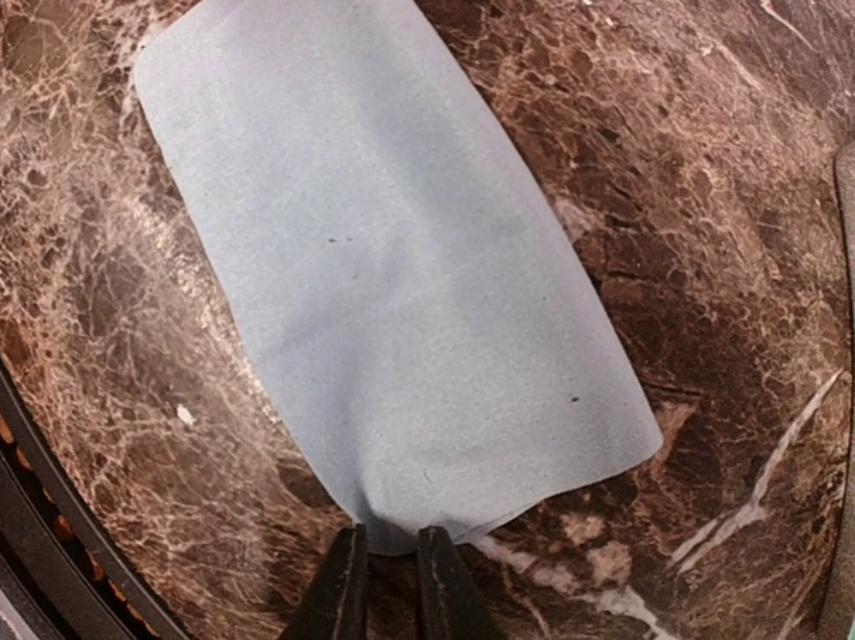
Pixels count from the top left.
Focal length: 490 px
Query: Is 2.8 cm more than the distance from the fingertips to the light-blue cloth seen at (435, 351)? Yes or no?
Result: no
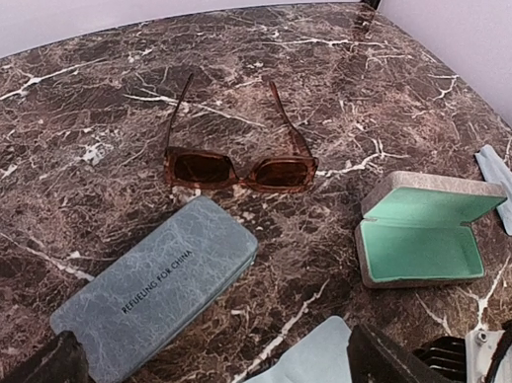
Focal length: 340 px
Query: Is 13 cm more than the distance from the fingertips to the case seen at (415, 241)? Yes or no?
Result: no
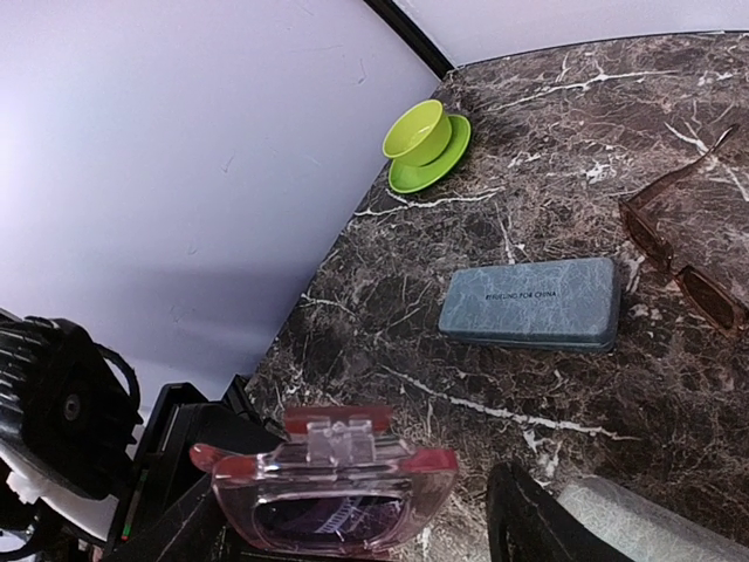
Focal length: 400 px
Query: Is 10 cm more than the distance from the fingertips to the grey case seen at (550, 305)? Yes or no?
Result: no
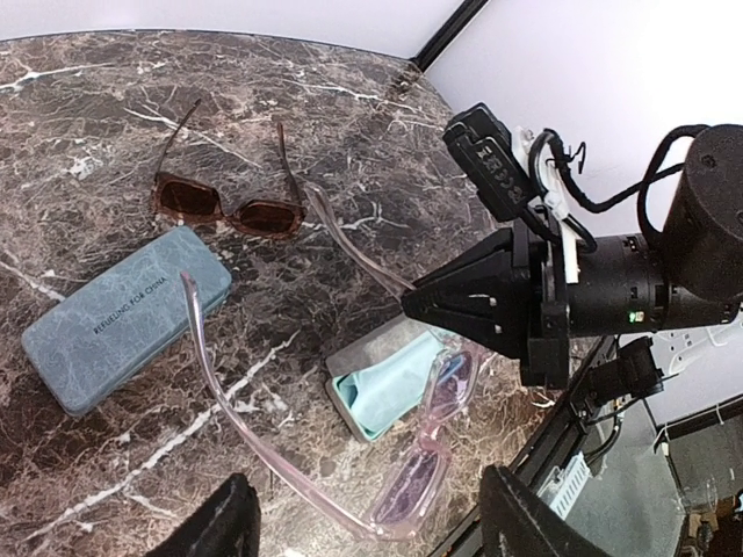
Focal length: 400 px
Query: Is 42 cm more than the distance from the fingertips to the blue-grey case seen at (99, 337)? Yes or no?
Result: yes
